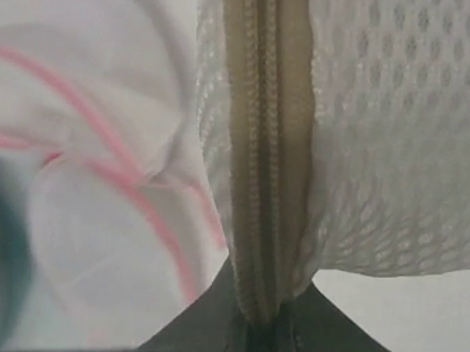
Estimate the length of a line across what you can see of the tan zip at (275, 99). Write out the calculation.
Real span ≈ 1.4 cm
Endpoints: (230, 102), (315, 97)
Apparent span = √((315 − 230)² + (102 − 97)²) = 85 px
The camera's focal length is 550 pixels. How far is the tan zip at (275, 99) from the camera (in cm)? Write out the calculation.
Depth = focal length × real span / apparent span = 550 × 1.4 / 85 = 9.1 cm
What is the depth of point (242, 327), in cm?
9.0
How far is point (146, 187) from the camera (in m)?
0.34
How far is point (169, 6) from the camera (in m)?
0.32
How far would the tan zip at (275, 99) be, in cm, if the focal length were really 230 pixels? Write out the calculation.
Depth = focal length × real span / apparent span = 230 × 1.4 / 85 = 3.8 cm
